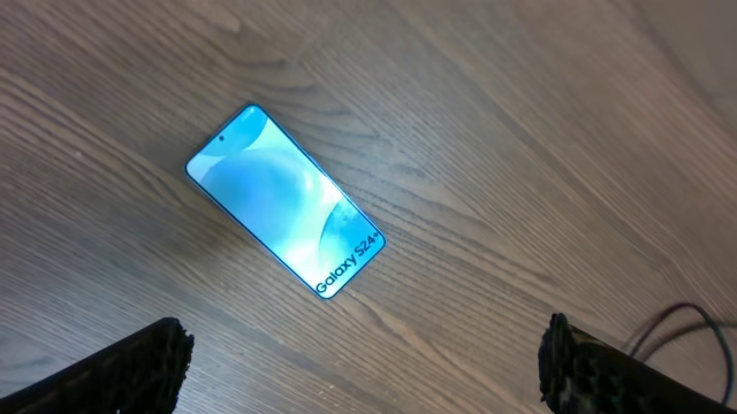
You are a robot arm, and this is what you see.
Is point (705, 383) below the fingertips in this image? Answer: Yes.
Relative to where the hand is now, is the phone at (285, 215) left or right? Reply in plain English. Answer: Relative to my fingers, the phone at (285, 215) is on my left.
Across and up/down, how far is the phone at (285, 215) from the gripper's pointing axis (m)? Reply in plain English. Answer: To center the phone at (285, 215) on the tool axis, the gripper moves 0.067 m to the left and 0.064 m down.
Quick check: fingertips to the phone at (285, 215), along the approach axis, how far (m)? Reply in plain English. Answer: The approach-axis offset between the TCP and the phone at (285, 215) is 0.193 m.
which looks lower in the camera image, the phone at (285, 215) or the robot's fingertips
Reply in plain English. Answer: The robot's fingertips are lower in the camera image.
